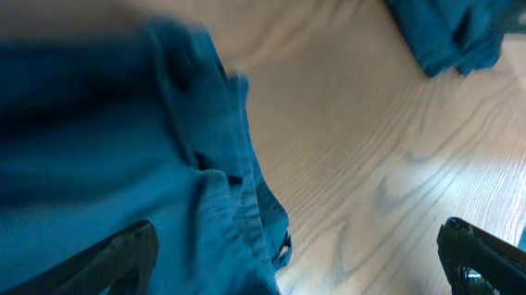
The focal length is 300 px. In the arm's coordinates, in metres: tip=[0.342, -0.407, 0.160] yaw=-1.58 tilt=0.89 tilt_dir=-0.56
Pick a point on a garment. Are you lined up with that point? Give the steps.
Garment: at (126, 151)
Going straight down, the gripper lands at: (193, 221)
Offset right in the image: about -0.044 m
Offset up in the image: about 0.043 m
Image right, in the arm's axes = (cos(yaw), sin(yaw)) = (cos(-1.58), sin(-1.58)) = (-0.009, -1.000)
Image up, in the arm's axes = (-sin(yaw), cos(yaw)) = (1.000, -0.009)
Move = offset right * image right + offset up * image up = -0.044 * (-0.009, -1.000) + 0.043 * (1.000, -0.009) = (0.043, 0.044) m
New position = tip + move = (0.342, -0.407) + (0.043, 0.044) = (0.385, -0.363) m
Distance to move = sqrt(0.043^2 + 0.044^2) = 0.062 m
Lined up (within 0.02 m)? 0.062 >= 0.02, so no
